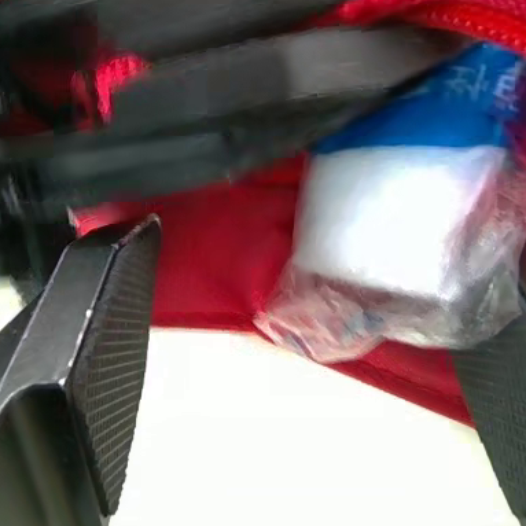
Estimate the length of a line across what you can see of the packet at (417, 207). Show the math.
True size ≈ 3.1 cm
Edge pixels: (308, 170), (524, 243)
Size in pixels = √((524 − 308)² + (243 − 170)²) = 228 px
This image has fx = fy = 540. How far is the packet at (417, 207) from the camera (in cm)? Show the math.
Distance = focal length × true size / size in pixels = 540 × 3.1 / 228 = 7.3 cm
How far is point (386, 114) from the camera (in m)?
0.072
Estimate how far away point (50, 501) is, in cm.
6.2
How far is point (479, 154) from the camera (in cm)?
6.6
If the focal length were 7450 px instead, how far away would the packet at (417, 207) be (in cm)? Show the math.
Distance = focal length × true size / size in pixels = 7450 × 3.1 / 228 = 101.3 cm
